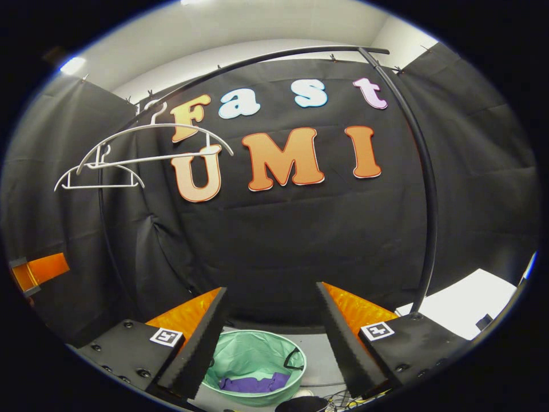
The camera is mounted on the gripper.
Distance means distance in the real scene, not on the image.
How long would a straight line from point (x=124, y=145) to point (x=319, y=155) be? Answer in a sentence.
The distance from point (x=124, y=145) to point (x=319, y=155) is 1247 millimetres.
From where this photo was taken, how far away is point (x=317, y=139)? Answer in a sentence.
Looking through the camera, point (x=317, y=139) is about 844 millimetres away.
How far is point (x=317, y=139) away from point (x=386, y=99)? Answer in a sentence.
The straight-line distance between point (x=317, y=139) and point (x=386, y=99) is 584 millimetres.
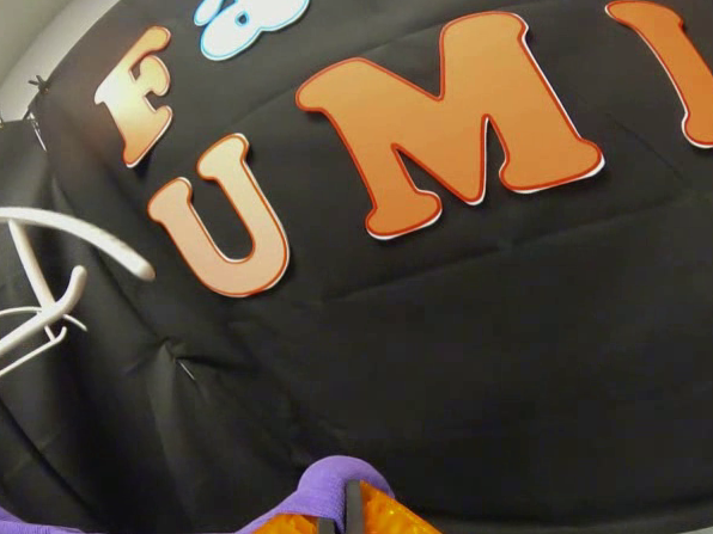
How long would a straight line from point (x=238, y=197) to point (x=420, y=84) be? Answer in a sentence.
The distance from point (x=238, y=197) to point (x=420, y=84) is 393 millimetres.
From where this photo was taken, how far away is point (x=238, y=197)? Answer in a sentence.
Looking through the camera, point (x=238, y=197) is about 681 millimetres away.
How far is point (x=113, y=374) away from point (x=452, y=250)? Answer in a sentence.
The straight-line distance between point (x=113, y=374) and point (x=452, y=250) is 851 millimetres.
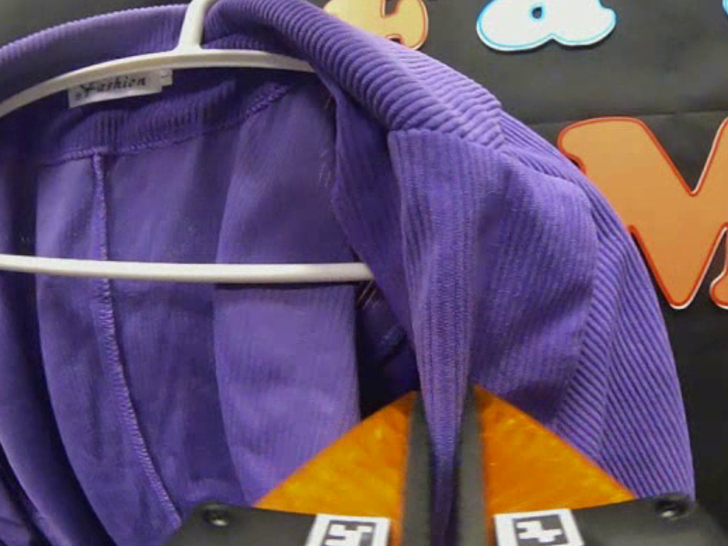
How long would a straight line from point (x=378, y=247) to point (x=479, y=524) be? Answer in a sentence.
The distance from point (x=378, y=247) to point (x=479, y=524) is 110 millimetres.
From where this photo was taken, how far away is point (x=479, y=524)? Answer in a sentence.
Looking through the camera, point (x=479, y=524) is about 75 millimetres away.
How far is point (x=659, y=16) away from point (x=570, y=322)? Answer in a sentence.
The straight-line distance between point (x=659, y=16) and point (x=570, y=322) is 731 millimetres.
